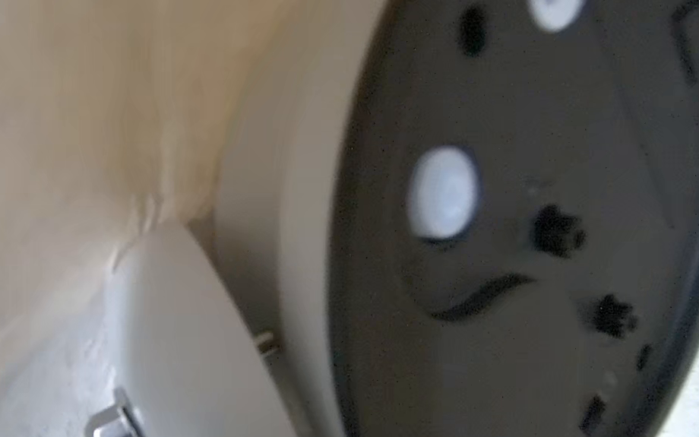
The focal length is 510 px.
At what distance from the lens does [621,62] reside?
0.109 m

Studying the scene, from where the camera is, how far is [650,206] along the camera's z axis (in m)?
0.129

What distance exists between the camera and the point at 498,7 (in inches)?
3.35

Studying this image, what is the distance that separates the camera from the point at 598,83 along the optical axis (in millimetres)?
105

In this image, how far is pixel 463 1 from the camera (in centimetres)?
8.0

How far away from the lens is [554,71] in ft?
0.317

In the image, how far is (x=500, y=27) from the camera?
0.282 ft

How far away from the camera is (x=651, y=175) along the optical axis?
0.126 m

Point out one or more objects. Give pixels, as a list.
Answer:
- flat dark back plate (477, 396)
- glossy domed bell (192, 388)
- alarm clock (537, 199)
